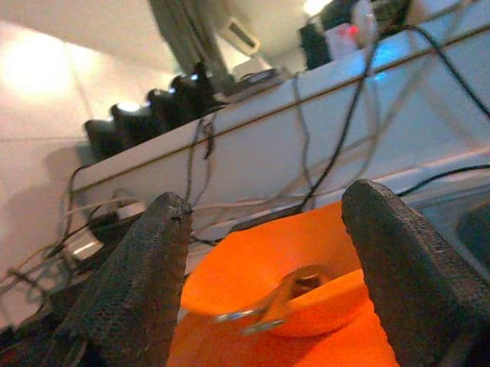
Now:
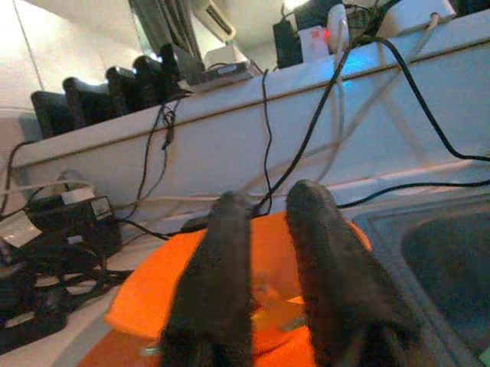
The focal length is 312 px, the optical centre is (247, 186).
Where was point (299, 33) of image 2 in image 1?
[325, 33]
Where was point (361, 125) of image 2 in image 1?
[399, 115]
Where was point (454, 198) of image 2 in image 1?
out of view
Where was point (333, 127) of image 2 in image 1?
[370, 120]
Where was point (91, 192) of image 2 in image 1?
[142, 206]
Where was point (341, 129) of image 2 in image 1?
[378, 121]
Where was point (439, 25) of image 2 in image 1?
[472, 3]
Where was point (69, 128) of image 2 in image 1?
[117, 151]
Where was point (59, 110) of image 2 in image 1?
[108, 135]
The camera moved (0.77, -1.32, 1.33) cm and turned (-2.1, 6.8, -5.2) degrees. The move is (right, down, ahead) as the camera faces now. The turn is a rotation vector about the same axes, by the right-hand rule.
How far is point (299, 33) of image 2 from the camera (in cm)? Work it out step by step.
In image 1: (325, 33)
Lens distortion: small
Corrected for the turn = (325, 33) rotated by (2.1, -6.8, 5.2) degrees = (302, 29)
Shift in y = 29 - 33 = -4 px, too small to triangulate
Depth ~ 51.5 cm
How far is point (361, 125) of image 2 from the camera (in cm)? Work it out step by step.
In image 1: (399, 115)
Lens distortion: small
Corrected for the turn = (399, 115) rotated by (2.1, -6.8, 5.2) degrees = (362, 119)
Shift in y = 119 - 125 = -6 px, too small to triangulate
Depth ~ 46.6 cm
